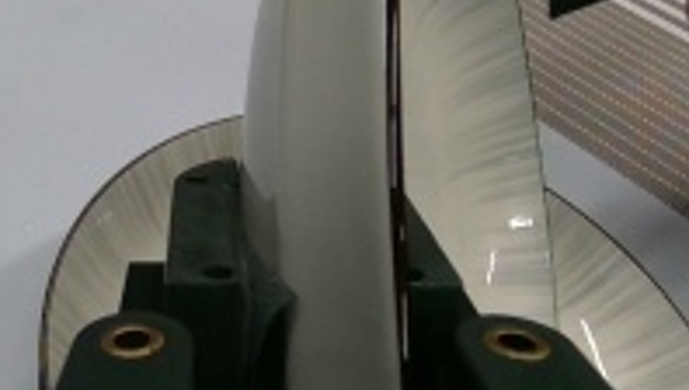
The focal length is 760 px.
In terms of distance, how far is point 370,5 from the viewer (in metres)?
0.08

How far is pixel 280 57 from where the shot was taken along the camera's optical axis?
0.08m

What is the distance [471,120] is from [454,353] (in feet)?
0.51

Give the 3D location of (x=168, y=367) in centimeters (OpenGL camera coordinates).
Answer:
(-1.6, -1.6, -6.8)

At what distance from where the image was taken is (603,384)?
7.3 centimetres

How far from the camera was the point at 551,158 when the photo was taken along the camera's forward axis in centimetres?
35.2

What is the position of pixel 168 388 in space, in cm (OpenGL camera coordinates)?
(-1.6, -1.7, -6.5)

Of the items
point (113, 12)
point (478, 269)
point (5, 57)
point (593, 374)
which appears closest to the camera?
point (593, 374)

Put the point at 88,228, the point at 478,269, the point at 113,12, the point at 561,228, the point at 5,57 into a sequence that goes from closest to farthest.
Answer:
1. the point at 88,228
2. the point at 478,269
3. the point at 561,228
4. the point at 5,57
5. the point at 113,12

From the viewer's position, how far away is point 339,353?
7.7 centimetres

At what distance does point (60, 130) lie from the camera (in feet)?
0.91

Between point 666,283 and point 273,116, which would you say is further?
point 666,283

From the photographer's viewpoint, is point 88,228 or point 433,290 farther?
point 88,228

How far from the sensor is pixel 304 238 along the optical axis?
0.08 m

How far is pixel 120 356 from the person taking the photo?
0.226 ft

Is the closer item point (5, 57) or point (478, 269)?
point (478, 269)

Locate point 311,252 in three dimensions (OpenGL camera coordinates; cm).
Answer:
(-0.4, -0.6, -7.9)

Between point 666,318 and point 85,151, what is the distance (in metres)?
0.20

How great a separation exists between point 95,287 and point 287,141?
0.13 m

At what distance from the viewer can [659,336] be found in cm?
23.6

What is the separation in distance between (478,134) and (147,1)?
0.656 feet

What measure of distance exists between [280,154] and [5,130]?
22.3 cm

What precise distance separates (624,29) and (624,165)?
0.13 metres
